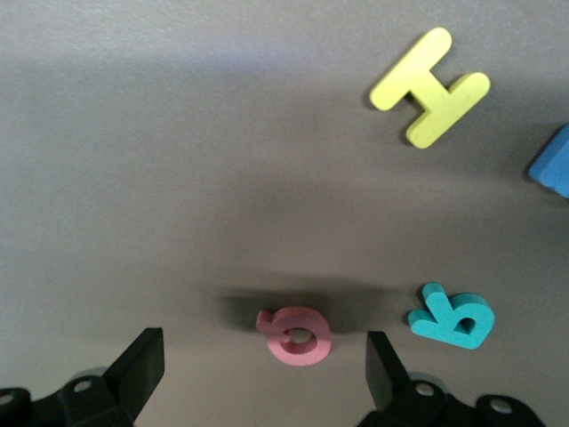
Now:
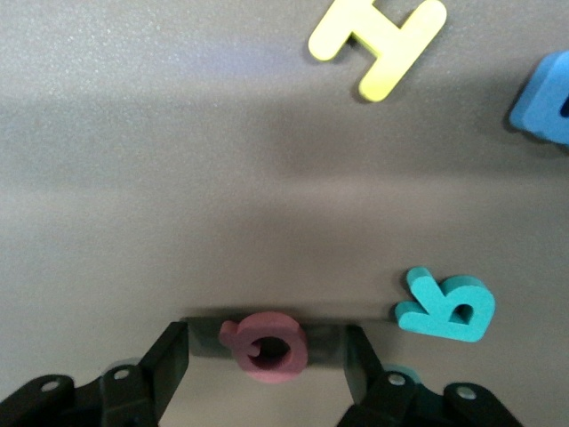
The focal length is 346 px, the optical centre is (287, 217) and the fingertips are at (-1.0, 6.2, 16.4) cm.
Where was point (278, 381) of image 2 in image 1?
[303, 364]
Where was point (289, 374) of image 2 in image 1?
[313, 359]
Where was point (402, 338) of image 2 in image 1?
[412, 339]
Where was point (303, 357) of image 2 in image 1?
[327, 346]
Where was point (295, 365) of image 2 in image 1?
[319, 352]
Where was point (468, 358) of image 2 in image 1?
[465, 361]
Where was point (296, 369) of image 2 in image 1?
[320, 356]
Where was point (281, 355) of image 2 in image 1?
[307, 342]
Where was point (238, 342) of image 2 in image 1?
[273, 330]
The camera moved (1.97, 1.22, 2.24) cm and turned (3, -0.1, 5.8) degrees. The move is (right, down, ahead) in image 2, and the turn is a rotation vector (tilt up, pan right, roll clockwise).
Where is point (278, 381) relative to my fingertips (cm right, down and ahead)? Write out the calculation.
In image 1: (303, 364)
Lens distortion: small
Without the rotation = (303, 364) rotated by (-3, 0.1, -5.8) degrees = (320, 383)
Shift in x = 320 - 278 = 42 px
Pixels from centre = 320 - 287 = 33 px
Depth = (focal length · move right - pixels from centre · move ahead) / shift = (346 · 1.97 - 33 · 2.24) / 42 = (681.62 - 73.92) / 42 = 607.7 / 42 = 14.5 cm
Right of the camera = (x - centre x) · depth / focal length = (278 - 287) · 14.5 / 346 = -0.4 cm
Down from the camera = (y - centre y) · depth / focal length = (381 - 217) · 14.5 / 346 = 6.9 cm
Offset = (right, down, depth) - fingertips = (-0.4, 6.9, 14.5) - (-1.0, 6.2, 16.4) = (0.6, 0.7, -1.9) cm
Between the fingers? yes
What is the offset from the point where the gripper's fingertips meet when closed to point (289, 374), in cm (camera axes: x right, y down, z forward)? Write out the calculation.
In image 1: (313, 359)
Lens distortion: small
Without the rotation = (313, 359) rotated by (-3, 0.1, -5.8) degrees = (330, 377)
Shift in x = 330 - 289 = 41 px
Pixels from centre = 330 - 287 = 43 px
Depth = (focal length · move right - pixels from centre · move ahead) / shift = (346 · 1.97 - 43 · 2.24) / 41 = (681.62 - 96.32) / 41 = 585.3 / 41 = 14.3 cm
Right of the camera = (x - centre x) · depth / focal length = (289 - 287) · 14.3 / 346 = 0.1 cm
Down from the camera = (y - centre y) · depth / focal length = (374 - 217) · 14.3 / 346 = 6.5 cm
Offset = (right, down, depth) - fingertips = (0.1, 6.5, 14.3) - (-1.0, 6.2, 16.4) = (1.1, 0.3, -2.1) cm
Between the fingers? yes
